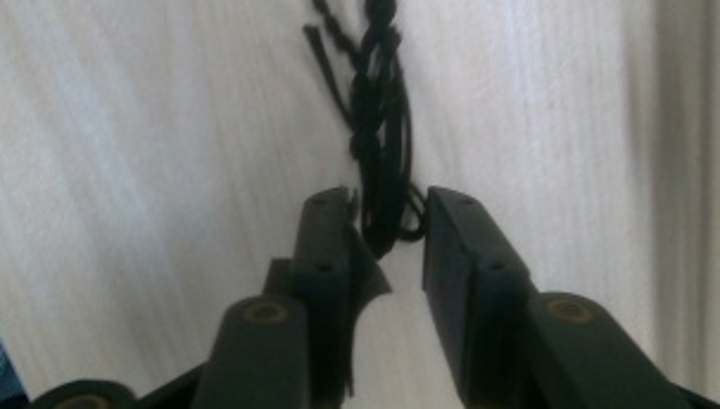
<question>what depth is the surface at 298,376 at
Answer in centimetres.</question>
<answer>5.9 cm</answer>
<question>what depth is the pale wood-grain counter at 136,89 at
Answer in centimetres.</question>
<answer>11.1 cm</answer>
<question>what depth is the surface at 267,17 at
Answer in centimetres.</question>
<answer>10.7 cm</answer>
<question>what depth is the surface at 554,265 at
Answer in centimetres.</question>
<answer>12.8 cm</answer>
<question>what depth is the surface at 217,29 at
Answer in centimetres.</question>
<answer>10.7 cm</answer>
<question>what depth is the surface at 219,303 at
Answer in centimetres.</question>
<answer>12.8 cm</answer>
